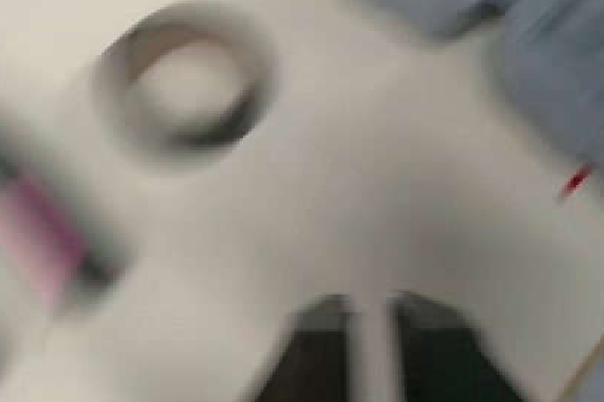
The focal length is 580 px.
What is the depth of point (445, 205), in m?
0.162
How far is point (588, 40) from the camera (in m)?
0.180
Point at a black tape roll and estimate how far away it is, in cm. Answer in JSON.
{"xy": [177, 27], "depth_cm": 17.4}
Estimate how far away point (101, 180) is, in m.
0.154
